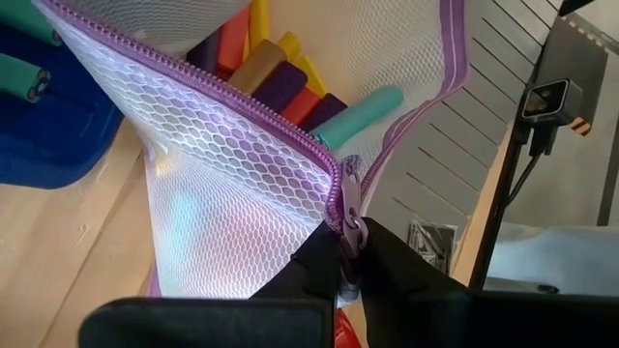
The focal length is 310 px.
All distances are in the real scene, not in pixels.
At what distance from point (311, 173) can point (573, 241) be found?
0.75 m

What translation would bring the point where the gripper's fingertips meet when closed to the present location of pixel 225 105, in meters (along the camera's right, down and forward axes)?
(-0.041, -0.044, 0.003)

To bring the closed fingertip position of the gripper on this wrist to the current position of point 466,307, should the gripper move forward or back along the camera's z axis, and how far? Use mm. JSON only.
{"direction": "back", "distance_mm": 72}

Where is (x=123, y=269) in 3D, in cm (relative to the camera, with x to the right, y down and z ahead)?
(-15.3, 7.5, 25.1)

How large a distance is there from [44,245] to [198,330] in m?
0.28

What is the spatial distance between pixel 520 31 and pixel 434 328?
1.609 ft

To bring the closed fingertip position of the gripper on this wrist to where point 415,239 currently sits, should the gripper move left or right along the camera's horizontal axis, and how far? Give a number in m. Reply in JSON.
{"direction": "right", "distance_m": 0.100}

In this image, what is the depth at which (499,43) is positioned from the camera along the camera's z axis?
15.47 inches

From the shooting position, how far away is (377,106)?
289mm

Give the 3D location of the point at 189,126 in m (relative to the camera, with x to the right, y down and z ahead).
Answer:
(-0.049, -0.020, 0.124)

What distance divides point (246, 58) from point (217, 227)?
0.17m

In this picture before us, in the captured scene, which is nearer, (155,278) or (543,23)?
(155,278)

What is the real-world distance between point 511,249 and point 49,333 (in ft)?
2.79

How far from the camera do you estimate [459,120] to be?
0.37 metres

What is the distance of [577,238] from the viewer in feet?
2.04

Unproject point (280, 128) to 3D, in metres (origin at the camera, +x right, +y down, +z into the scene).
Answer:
(-0.011, -0.017, 0.112)

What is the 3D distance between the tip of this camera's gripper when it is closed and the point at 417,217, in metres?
0.25

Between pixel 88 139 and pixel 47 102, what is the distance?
0.04m

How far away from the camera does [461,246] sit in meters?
0.35

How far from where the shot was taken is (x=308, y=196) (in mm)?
124

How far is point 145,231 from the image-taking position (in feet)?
0.85

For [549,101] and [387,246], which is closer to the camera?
[387,246]

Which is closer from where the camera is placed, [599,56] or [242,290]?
[242,290]

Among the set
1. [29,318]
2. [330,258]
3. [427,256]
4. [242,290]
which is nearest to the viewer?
[330,258]

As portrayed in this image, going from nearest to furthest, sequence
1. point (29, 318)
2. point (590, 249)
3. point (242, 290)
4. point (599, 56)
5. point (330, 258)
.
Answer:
point (330, 258) < point (242, 290) < point (29, 318) < point (590, 249) < point (599, 56)

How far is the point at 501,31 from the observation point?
396mm

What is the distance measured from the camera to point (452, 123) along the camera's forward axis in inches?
14.24
